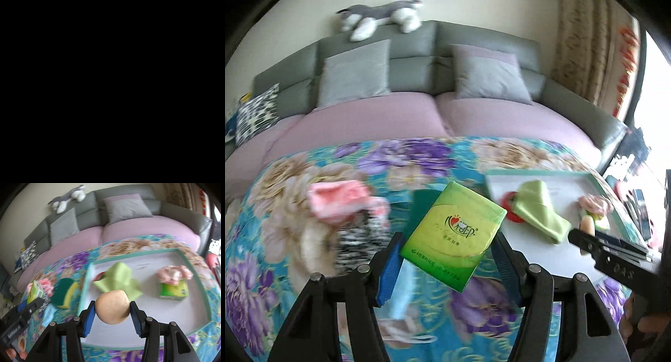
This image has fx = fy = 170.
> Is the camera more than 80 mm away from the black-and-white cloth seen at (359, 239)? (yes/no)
yes
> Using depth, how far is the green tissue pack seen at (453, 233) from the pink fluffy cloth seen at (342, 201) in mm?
roughly 138 mm
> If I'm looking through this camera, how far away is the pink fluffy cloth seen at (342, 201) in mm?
roughly 166 mm
